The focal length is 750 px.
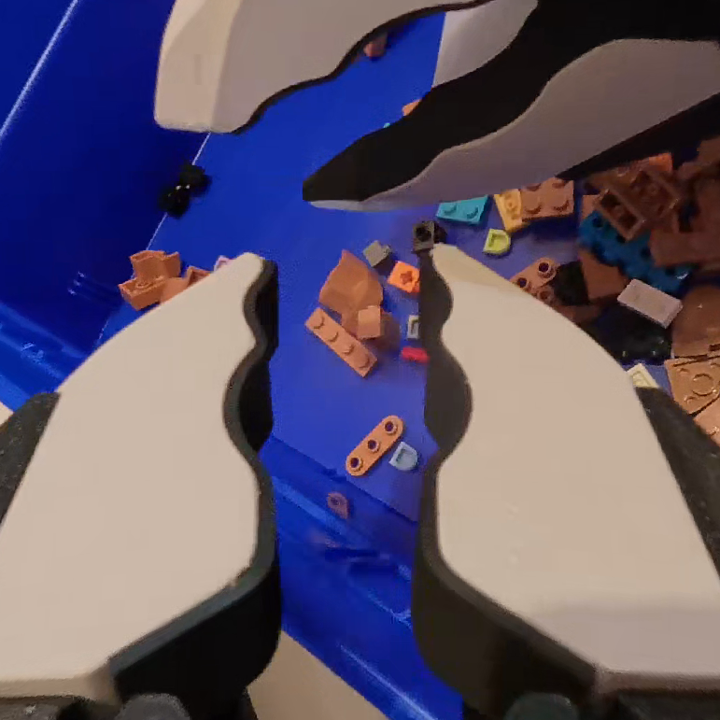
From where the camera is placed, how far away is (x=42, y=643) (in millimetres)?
67

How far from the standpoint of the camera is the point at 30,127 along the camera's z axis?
0.854 ft

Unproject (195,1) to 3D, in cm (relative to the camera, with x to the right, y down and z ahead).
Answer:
(-2.7, -6.0, 12.0)

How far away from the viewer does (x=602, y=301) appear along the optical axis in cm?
22.3

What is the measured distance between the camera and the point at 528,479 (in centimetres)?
8.2

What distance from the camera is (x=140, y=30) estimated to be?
0.278m

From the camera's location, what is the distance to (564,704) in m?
0.062

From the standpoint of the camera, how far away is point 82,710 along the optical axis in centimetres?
6.4

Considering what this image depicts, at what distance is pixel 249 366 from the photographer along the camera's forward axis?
0.325 feet

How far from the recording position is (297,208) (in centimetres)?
28.9
